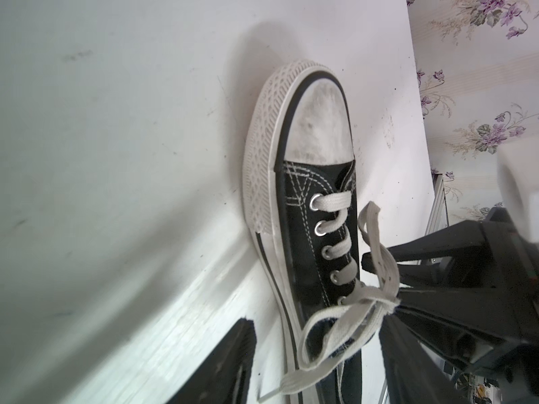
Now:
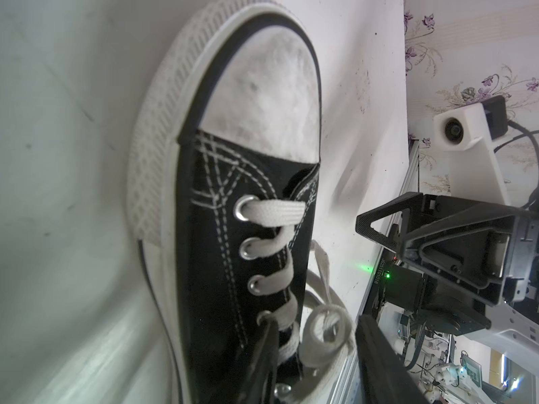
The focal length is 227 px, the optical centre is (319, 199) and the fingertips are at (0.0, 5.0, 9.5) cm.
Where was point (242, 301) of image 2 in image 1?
[319, 265]
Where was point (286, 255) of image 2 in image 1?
[344, 230]
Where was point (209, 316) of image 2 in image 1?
[305, 273]
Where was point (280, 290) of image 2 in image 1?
[343, 255]
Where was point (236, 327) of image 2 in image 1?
[322, 282]
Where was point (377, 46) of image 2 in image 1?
[397, 97]
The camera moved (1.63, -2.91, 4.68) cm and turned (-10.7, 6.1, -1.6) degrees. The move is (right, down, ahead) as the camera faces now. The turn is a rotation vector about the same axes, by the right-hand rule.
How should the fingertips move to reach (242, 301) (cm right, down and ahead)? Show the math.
Same point in image 1: (319, 265)
Lens distortion: small
With the camera's turn undone = (319, 265) rotated by (10.7, -6.1, 1.6) degrees = (294, 221)
Disparity in y = 221 − 301 = -80 px
Pixels from centre = 221 − 199 = 22 px
Depth = (focal length × move down − pixels from centre × move ahead) / disparity = (227 × (-2.91) − 22 × 4.68) / (-80) = (-660.57 − 102.96) / (-80) = -763.53 / (-80) = 9.5 cm
Right of the camera ≈ -3.2 cm
Down from the camera ≈ 4.0 cm
From the fingertips = (right, down, depth) − fingertips = (-3.2, 4.0, 9.5) − (0.0, 5.0, 9.5) = (-3.2, -1.0, 0.0) cm
Between the fingers? maybe
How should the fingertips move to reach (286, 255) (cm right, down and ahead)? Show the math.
Same point in image 1: (344, 230)
Lens distortion: small
With the camera's turn undone = (344, 230) rotated by (10.7, -6.1, 1.6) degrees = (319, 188)
Disparity in y = 188 − 255 = -67 px
Pixels from centre = 188 − 199 = -11 px
Depth = (focal length × move down − pixels from centre × move ahead) / disparity = (227 × (-2.91) − (-11) × 4.68) / (-67) = (-660.57 − (-51.48)) / (-67) = -609.09 / (-67) = 9.1 cm
Right of the camera = (x − centre x) × depth / focal length = (286 − 319) × 9.1 / 227 = -1.3 cm
Down from the camera = (y − centre y) × depth / focal length = (255 − 199) × 9.1 / 227 = 2.2 cm
From the fingertips = (right, down, depth) − fingertips = (-1.3, 2.2, 9.1) − (0.0, 5.0, 9.5) = (-1.3, -2.8, -0.4) cm
Between the fingers? no
